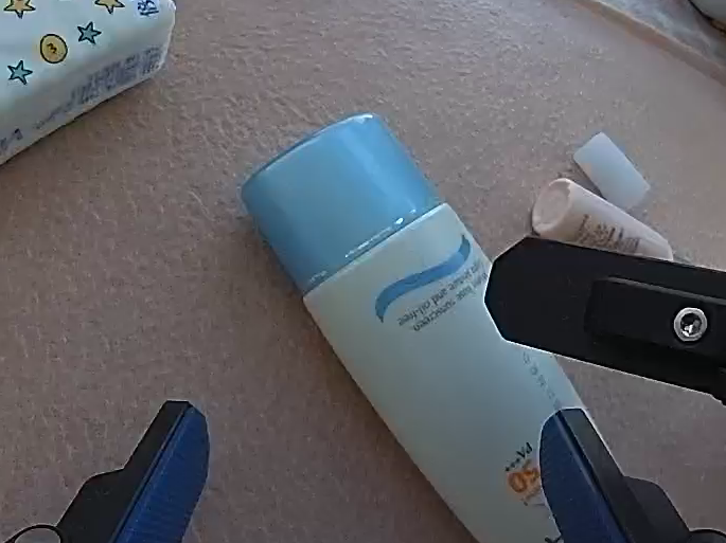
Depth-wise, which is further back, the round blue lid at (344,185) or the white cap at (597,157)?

white cap

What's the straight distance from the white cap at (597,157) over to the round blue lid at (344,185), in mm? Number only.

126

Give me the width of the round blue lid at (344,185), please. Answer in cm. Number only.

4

